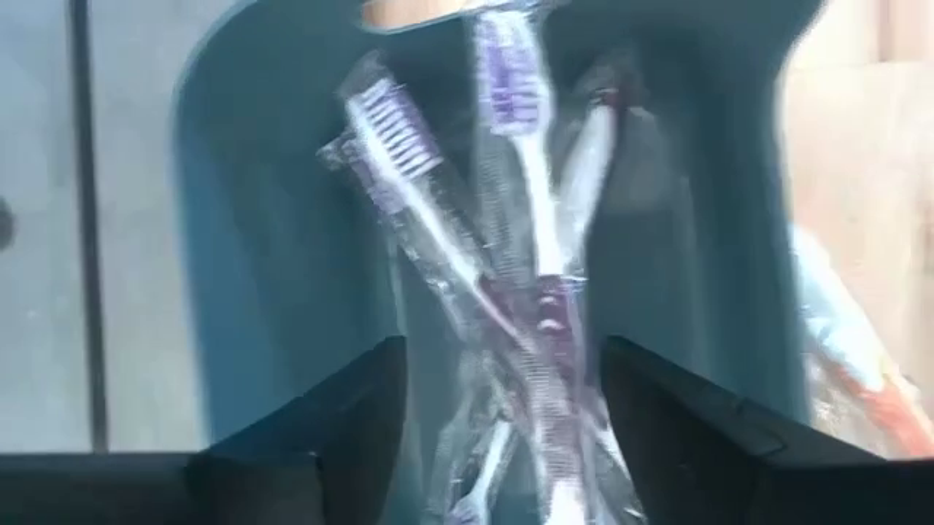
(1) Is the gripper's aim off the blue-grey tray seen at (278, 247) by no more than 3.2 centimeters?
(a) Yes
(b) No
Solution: (b) No
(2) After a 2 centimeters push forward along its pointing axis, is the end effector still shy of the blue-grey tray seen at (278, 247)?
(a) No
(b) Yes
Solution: (b) Yes
